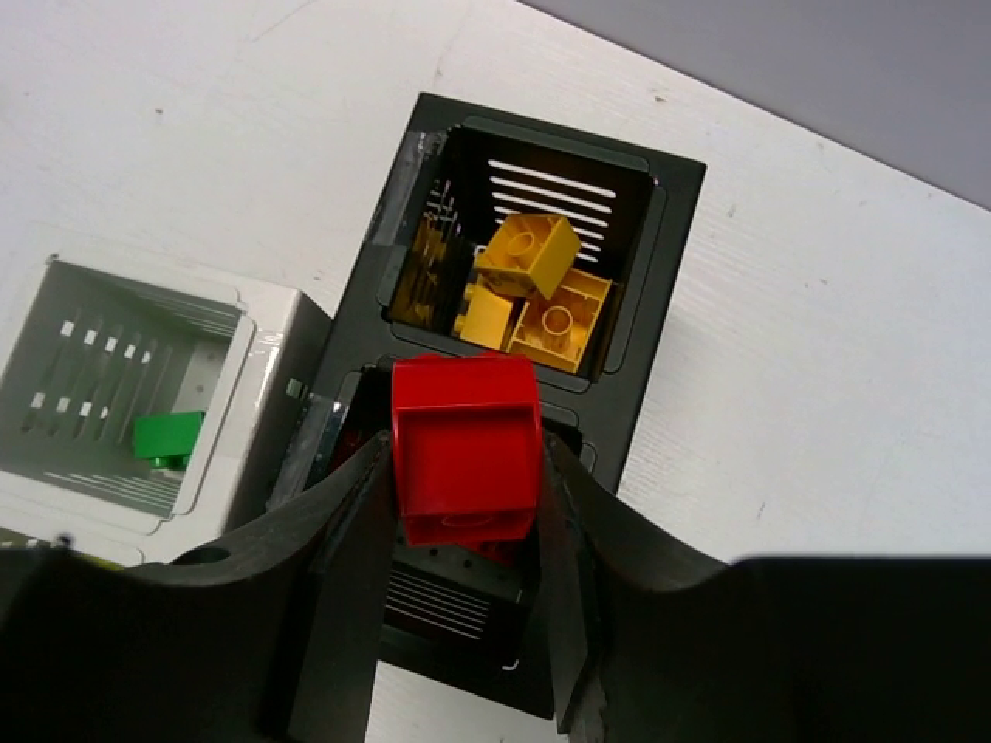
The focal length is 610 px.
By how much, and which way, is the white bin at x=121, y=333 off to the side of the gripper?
Left 154mm
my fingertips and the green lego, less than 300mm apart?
Yes
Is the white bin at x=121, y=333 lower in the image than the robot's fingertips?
No
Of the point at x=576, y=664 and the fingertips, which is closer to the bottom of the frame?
The point at x=576, y=664
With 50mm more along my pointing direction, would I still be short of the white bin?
Yes
